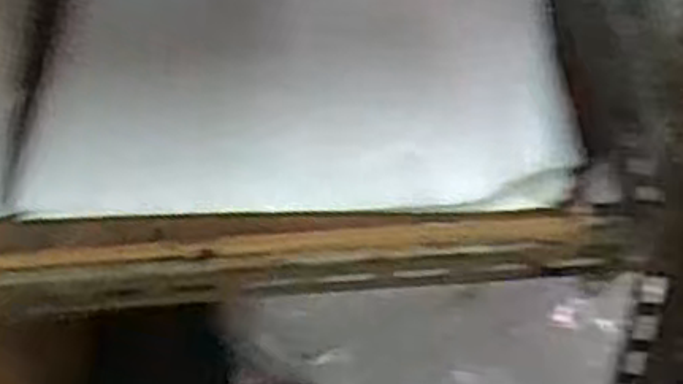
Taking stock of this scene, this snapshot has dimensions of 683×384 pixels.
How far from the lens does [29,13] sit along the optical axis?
839 mm

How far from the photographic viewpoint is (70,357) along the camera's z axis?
132.5cm

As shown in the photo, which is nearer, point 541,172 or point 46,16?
point 541,172

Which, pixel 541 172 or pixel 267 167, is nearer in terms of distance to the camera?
pixel 541 172

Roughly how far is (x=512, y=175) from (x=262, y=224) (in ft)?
0.550

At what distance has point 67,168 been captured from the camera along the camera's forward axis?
75.4 cm

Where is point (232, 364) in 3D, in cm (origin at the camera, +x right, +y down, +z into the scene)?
(-13.0, 20.4, 131.3)

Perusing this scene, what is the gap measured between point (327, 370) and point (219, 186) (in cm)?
59.0

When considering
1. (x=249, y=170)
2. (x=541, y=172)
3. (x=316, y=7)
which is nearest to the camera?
(x=541, y=172)

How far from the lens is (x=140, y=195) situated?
2.446 feet

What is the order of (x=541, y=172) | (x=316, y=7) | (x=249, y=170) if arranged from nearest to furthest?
(x=541, y=172) < (x=249, y=170) < (x=316, y=7)

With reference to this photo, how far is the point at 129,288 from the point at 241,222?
0.088 meters

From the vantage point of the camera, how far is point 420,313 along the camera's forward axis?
1259 millimetres

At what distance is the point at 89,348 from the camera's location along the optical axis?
1334 mm

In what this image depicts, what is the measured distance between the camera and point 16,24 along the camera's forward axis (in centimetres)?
82.4

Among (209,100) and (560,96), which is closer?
(560,96)

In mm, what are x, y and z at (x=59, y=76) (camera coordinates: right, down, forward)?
(-205, -84, 802)

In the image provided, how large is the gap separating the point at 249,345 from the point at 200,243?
60.0cm

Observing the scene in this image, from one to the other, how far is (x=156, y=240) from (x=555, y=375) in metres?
0.597

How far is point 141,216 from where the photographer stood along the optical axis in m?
0.725

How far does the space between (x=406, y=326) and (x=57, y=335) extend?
41.1cm

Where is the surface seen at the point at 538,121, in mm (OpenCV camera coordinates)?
(127, -46, 712)

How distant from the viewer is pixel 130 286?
0.739 m
